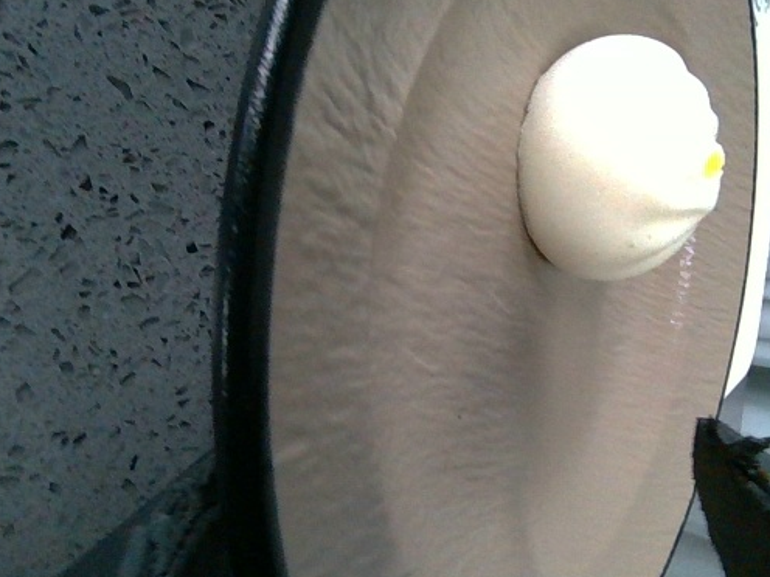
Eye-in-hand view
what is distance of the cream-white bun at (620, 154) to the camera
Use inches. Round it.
5 in.
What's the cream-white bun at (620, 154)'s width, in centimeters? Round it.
4 cm.
